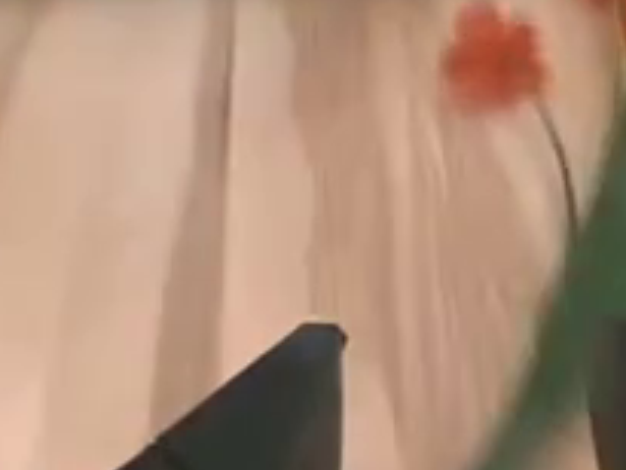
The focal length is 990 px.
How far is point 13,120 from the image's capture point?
32.8 cm

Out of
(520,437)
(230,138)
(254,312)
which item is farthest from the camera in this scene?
(230,138)

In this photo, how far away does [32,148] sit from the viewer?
1.047 feet

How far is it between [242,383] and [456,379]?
0.541 feet

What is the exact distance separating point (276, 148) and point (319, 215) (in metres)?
0.033

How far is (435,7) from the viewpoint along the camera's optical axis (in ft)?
1.158

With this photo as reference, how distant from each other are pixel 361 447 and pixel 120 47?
18.3 cm

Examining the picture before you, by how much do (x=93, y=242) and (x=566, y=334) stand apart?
5.36 inches

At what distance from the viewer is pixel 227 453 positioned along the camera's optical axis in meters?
0.074

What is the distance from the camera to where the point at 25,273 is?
28.2 centimetres

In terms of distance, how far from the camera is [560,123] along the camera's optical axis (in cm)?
30.6

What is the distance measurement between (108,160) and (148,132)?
0.054ft

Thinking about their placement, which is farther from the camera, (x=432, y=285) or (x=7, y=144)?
(x=7, y=144)

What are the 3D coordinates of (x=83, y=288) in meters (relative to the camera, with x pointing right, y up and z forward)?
(-0.063, -0.014, 0.277)

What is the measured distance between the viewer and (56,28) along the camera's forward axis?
36.2 cm

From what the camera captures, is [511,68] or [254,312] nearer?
[254,312]

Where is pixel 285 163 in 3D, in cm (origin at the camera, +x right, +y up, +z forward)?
(-0.8, 2.2, 30.4)

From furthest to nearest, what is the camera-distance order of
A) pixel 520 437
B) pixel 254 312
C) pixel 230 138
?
pixel 230 138 → pixel 254 312 → pixel 520 437

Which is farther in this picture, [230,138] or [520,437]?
[230,138]

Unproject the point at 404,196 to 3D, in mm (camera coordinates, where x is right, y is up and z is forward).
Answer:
(27, 11, 291)

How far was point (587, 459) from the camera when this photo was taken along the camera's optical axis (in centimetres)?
22.8

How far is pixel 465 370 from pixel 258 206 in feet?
0.271

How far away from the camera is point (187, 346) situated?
0.260 metres
